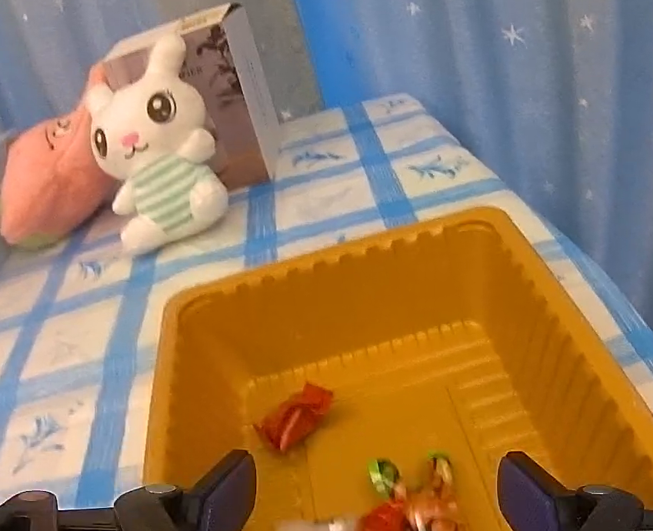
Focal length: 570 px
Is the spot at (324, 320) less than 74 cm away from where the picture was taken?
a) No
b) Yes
b) Yes
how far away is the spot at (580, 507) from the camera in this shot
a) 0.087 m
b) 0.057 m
a) 0.087 m
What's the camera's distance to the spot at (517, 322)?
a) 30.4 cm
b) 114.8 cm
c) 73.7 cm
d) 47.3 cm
a) 30.4 cm
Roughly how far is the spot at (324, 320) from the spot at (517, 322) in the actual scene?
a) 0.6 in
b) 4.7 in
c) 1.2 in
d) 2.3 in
b) 4.7 in
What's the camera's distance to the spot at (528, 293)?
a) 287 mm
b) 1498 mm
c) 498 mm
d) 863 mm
a) 287 mm
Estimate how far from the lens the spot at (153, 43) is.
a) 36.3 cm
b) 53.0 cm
b) 53.0 cm
